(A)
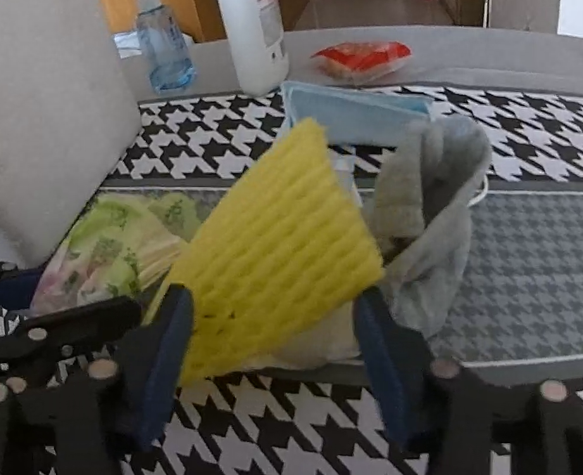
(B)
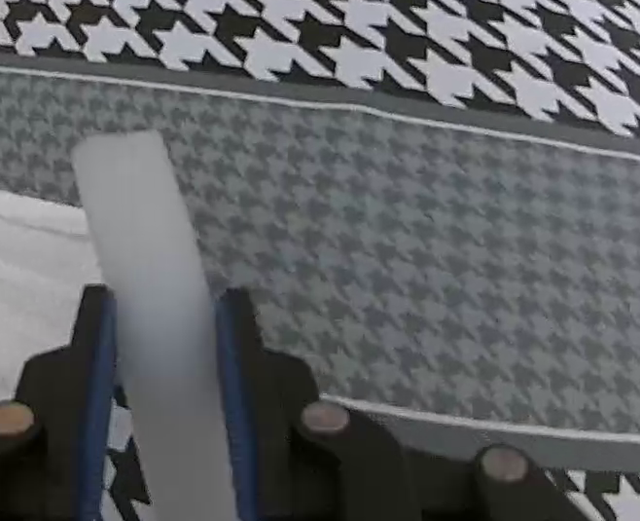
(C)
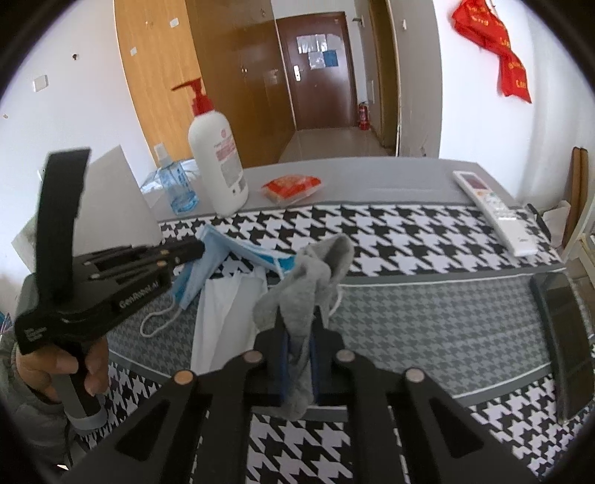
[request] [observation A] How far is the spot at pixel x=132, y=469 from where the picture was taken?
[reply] Relative to the camera, the spot at pixel x=132, y=469 sits at a depth of 5.1in.
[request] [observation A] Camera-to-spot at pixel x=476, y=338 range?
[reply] Judging by eye, the spot at pixel x=476, y=338 is 5.8in from the camera.
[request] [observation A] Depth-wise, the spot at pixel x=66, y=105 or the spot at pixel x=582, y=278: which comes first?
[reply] Of the spot at pixel x=582, y=278 and the spot at pixel x=66, y=105, the one nearer the lens is the spot at pixel x=582, y=278.
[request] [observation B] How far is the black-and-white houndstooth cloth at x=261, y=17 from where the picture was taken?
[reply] From where the picture was taken, the black-and-white houndstooth cloth at x=261, y=17 is about 9.4in away.
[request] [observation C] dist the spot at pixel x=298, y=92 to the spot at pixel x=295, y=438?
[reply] The spot at pixel x=295, y=438 lies at a distance from the spot at pixel x=298, y=92 of about 150.8in.
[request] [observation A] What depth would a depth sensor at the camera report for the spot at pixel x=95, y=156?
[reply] The spot at pixel x=95, y=156 is at a depth of 10.0in.
